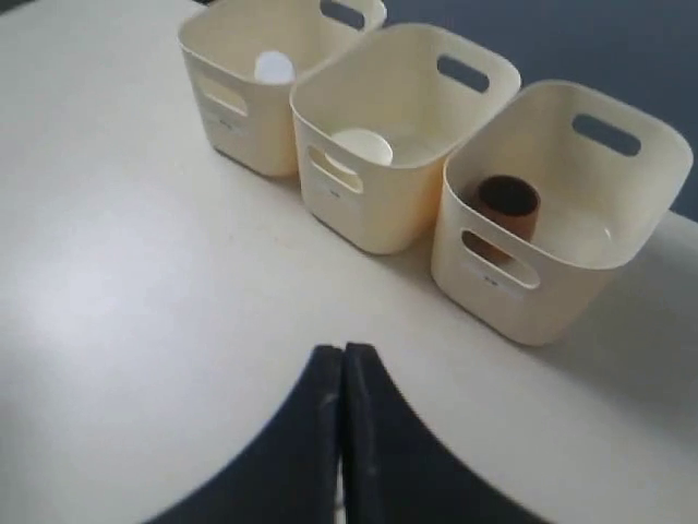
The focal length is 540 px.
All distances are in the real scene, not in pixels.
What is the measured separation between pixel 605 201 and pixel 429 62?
26.9cm

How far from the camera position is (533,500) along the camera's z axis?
0.44 metres

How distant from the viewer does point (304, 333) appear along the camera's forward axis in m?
0.54

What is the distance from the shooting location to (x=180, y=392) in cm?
49.5

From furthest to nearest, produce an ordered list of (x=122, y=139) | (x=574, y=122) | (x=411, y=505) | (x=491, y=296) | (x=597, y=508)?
(x=122, y=139), (x=574, y=122), (x=491, y=296), (x=597, y=508), (x=411, y=505)

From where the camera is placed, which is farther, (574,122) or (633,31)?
(633,31)

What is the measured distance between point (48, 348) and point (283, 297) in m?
0.23

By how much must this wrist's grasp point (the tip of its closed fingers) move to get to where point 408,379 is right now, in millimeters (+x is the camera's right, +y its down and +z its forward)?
(58, 102, 390)

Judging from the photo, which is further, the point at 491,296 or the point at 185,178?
the point at 185,178

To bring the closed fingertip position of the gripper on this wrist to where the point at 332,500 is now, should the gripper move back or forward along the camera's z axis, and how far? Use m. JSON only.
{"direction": "back", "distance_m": 0.057}

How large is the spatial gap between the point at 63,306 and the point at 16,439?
13.6 centimetres

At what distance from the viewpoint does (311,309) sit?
558 mm

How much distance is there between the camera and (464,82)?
0.74 metres

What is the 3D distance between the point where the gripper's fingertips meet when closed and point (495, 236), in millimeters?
365

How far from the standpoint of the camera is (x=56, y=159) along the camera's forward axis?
69.3 cm

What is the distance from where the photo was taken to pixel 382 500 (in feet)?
0.21

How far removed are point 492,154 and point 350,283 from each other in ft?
0.66

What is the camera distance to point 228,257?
59.9cm

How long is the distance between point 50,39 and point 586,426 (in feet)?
3.06

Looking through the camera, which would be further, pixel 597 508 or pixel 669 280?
pixel 669 280

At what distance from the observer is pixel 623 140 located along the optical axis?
2.156 feet

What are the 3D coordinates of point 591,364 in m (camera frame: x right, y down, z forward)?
(0.237, 0.122, 0.527)

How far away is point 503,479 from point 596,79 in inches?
24.00

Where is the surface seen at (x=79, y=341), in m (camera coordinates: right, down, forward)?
(-0.260, 0.100, 0.526)

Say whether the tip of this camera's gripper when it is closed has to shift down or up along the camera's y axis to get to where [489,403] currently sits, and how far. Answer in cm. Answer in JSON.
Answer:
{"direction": "down", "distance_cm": 12.0}

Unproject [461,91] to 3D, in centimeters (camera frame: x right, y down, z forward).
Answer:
(14.2, -18.3, 67.2)

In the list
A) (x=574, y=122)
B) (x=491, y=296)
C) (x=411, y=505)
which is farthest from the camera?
(x=574, y=122)
